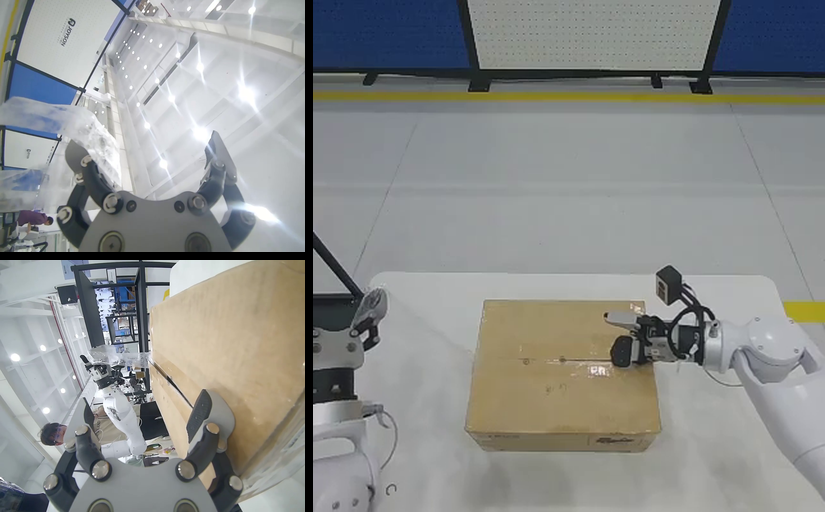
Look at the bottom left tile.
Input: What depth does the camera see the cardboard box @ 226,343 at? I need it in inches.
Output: 3.4 in.
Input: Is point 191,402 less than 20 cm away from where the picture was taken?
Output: yes
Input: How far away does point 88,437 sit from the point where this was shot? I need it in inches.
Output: Around 2.8 in.
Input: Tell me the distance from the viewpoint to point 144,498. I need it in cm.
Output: It's about 5.4 cm away.
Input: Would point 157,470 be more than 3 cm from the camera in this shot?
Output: yes
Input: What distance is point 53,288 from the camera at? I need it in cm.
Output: 302.4 cm, roughly.
